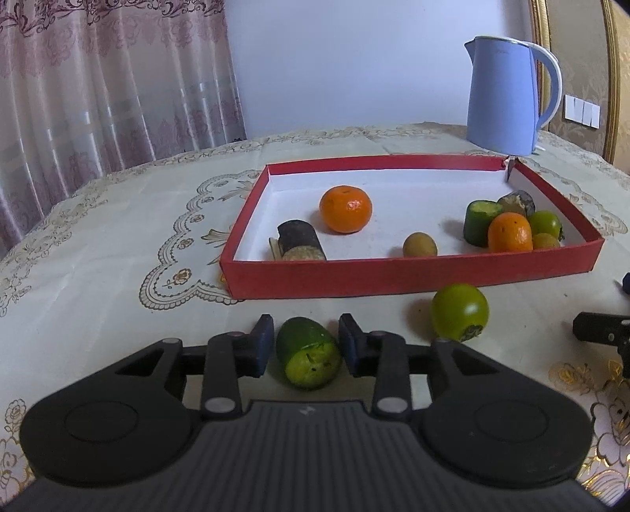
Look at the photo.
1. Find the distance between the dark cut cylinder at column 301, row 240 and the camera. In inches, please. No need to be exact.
That's 7 in.
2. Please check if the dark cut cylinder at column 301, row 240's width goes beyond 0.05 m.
No
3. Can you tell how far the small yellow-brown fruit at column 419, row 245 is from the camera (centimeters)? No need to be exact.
19 cm.
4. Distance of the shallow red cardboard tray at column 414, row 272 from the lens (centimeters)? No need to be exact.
The depth is 17 cm.
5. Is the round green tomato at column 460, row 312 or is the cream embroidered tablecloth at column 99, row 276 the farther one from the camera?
That's the cream embroidered tablecloth.
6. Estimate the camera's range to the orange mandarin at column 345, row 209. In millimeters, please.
It's roughly 230 mm from the lens.
